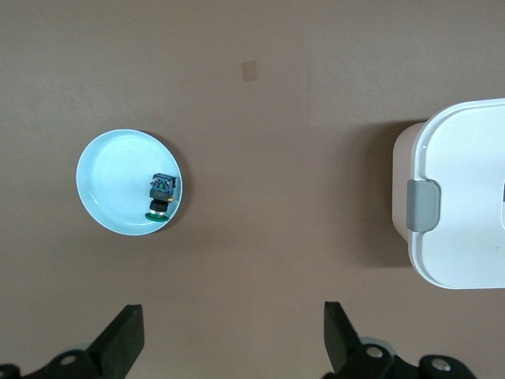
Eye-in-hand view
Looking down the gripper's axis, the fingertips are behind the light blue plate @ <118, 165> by 0.38 metres.
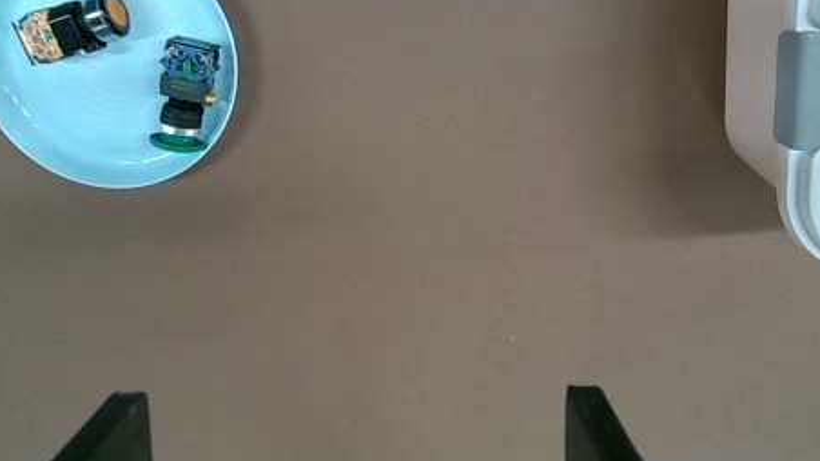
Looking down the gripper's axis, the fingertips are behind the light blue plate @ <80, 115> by 0.36 metres.
